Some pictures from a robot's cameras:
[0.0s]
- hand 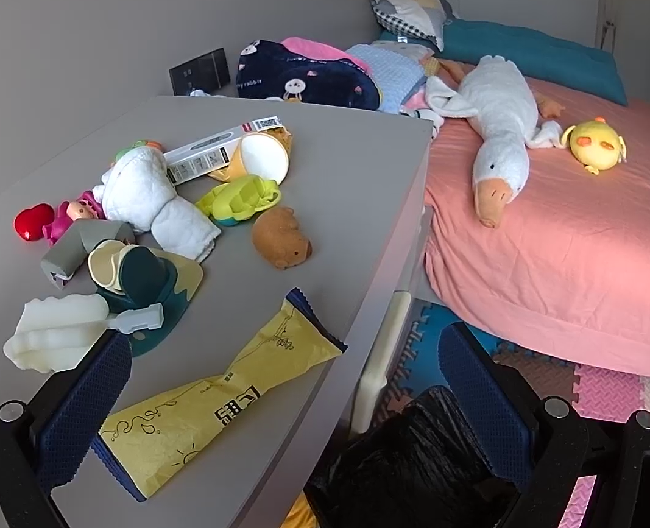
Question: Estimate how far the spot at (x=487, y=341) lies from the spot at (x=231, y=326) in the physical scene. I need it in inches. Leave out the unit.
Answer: 39.9

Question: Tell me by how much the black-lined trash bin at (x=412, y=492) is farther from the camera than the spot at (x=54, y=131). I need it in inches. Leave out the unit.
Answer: 11.3

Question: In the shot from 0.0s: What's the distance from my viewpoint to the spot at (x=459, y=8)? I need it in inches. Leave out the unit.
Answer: 87.3

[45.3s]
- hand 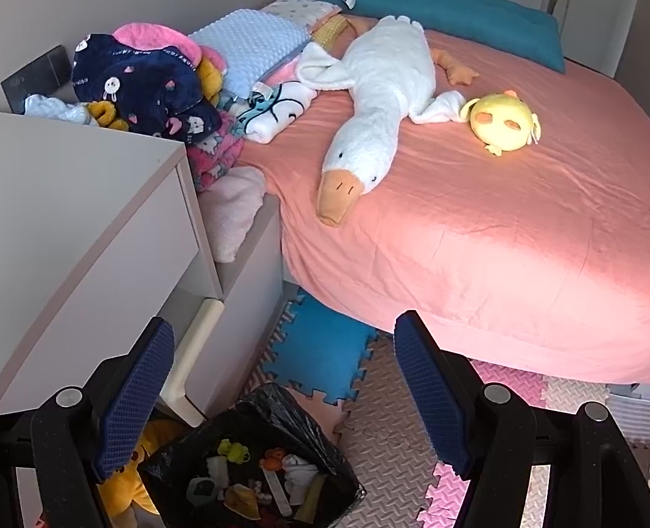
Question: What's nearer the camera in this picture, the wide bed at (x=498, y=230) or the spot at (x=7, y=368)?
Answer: spot at (x=7, y=368)

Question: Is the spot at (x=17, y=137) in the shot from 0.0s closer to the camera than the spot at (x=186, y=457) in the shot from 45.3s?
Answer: Yep.

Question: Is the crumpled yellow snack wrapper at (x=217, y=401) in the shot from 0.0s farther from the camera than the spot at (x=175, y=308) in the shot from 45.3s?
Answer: Nope.

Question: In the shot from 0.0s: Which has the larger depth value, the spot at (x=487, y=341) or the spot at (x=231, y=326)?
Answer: spot at (x=487, y=341)

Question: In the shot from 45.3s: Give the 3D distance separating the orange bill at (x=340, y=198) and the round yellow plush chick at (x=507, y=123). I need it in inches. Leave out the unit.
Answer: 20.2

